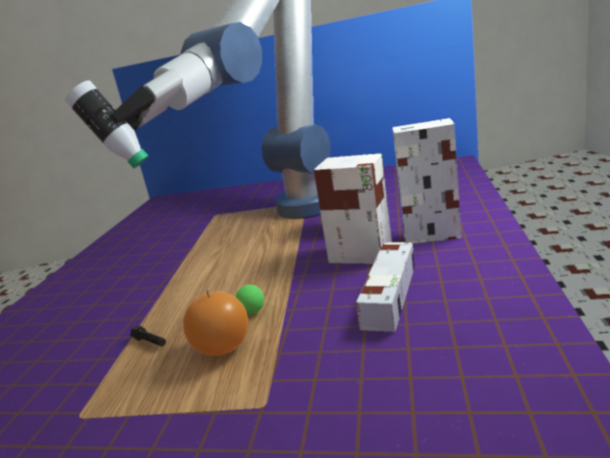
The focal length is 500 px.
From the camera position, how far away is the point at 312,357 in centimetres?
60.2

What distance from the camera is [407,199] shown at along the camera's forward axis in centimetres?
82.7

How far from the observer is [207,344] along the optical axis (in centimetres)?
59.8

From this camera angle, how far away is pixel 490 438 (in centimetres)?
45.3

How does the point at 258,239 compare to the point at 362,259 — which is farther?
the point at 258,239

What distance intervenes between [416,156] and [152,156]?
877 millimetres

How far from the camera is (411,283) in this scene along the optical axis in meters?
0.730

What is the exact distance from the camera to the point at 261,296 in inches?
27.82

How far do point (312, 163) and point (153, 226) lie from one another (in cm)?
43.2

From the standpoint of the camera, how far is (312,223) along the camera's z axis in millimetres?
1024

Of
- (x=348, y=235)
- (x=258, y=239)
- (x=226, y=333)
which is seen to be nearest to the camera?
(x=226, y=333)

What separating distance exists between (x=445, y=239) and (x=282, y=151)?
0.378 metres

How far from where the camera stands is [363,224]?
0.786 m

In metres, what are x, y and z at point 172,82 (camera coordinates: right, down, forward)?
(-0.204, -0.226, 0.757)

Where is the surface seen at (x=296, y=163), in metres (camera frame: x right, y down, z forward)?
(-0.017, -0.134, 1.020)

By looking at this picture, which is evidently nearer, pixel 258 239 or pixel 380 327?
pixel 380 327

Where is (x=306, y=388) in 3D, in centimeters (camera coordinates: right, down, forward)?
(0.1, 17.6, 55.0)

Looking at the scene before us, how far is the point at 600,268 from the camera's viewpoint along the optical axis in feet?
7.598

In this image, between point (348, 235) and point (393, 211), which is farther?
point (393, 211)

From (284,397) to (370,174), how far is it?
35.7 centimetres

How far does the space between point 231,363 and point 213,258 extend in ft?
1.156

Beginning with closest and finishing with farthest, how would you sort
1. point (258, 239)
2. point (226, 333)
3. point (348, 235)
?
point (226, 333)
point (348, 235)
point (258, 239)

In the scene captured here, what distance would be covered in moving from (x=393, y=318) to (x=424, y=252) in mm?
230
